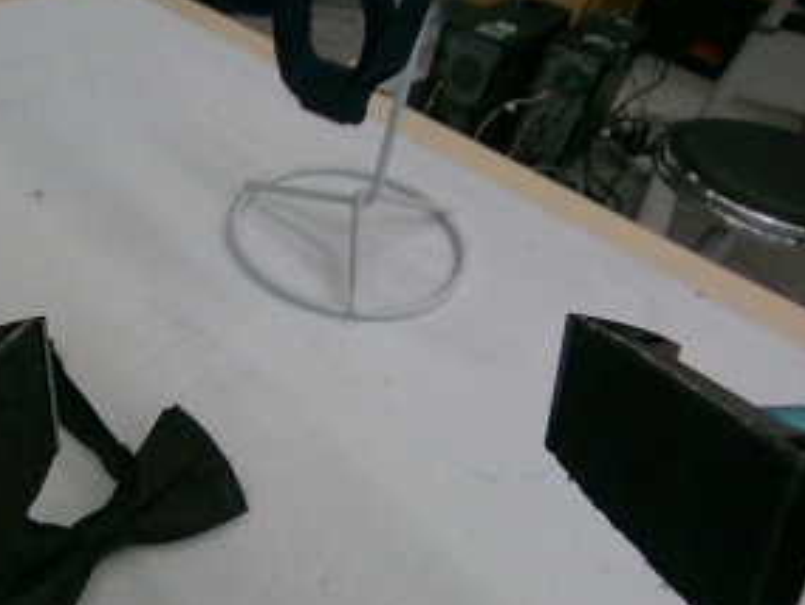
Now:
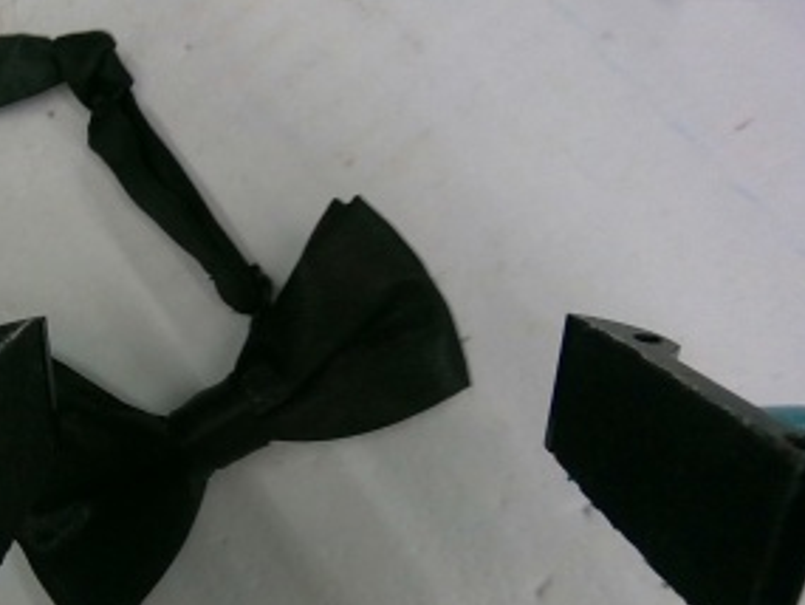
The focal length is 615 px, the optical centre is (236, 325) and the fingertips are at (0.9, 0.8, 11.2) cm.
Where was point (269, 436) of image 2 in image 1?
[130, 536]
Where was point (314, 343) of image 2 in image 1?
[155, 479]
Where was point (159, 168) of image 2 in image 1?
[78, 402]
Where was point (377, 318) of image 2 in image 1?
[190, 469]
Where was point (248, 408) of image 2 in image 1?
[119, 515]
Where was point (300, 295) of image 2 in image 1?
[147, 455]
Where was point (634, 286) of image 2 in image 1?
[337, 459]
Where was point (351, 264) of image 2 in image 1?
[174, 439]
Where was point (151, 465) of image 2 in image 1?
[59, 550]
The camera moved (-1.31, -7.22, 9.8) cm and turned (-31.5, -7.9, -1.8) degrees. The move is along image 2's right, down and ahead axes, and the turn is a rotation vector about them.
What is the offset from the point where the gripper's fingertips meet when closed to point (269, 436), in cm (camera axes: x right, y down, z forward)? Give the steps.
In image 1: (130, 536)
Lens distortion: small
Without the rotation = (130, 536) rotated by (31.5, 7.9, 1.8) degrees = (219, 185)
Disparity in y = 185 - 436 = -251 px
Pixels from centre = 185 - 325 = -140 px
Depth = (focal length * move down - pixels from centre * move ahead) / disparity = (615 * (-7.22) - (-140) * 9.8) / (-251) = (-4440.3 - (-1372)) / (-251) = -3068.3 / (-251) = 12.2 cm
Right of the camera = (x - centre x) * depth / focal length = (269 - 236) * 12.2 / 615 = 0.7 cm
Down from the camera = (y - centre y) * depth / focal length = (436 - 325) * 12.2 / 615 = 2.2 cm
Offset = (right, down, depth) - fingertips = (0.7, 2.2, 12.2) - (0.9, 0.8, 11.2) = (-0.2, 1.4, 1.0) cm
Between the fingers? maybe
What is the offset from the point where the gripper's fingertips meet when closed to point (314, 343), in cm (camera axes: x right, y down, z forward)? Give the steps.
In image 1: (155, 479)
Lens distortion: small
Without the rotation = (155, 479) rotated by (31.5, 7.9, 1.8) degrees = (242, 130)
Disparity in y = 130 - 343 = -213 px
Pixels from centre = 130 - 325 = -195 px
Depth = (focal length * move down - pixels from centre * move ahead) / disparity = (615 * (-7.22) - (-195) * 9.8) / (-213) = (-4440.3 - (-1911)) / (-213) = -2529.3 / (-213) = 11.9 cm
Right of the camera = (x - centre x) * depth / focal length = (314 - 236) * 11.9 / 615 = 1.5 cm
Down from the camera = (y - centre y) * depth / focal length = (343 - 325) * 11.9 / 615 = 0.3 cm
Offset = (right, down, depth) - fingertips = (1.5, 0.3, 11.9) - (0.9, 0.8, 11.2) = (0.6, -0.5, 0.7) cm
Between the fingers? maybe
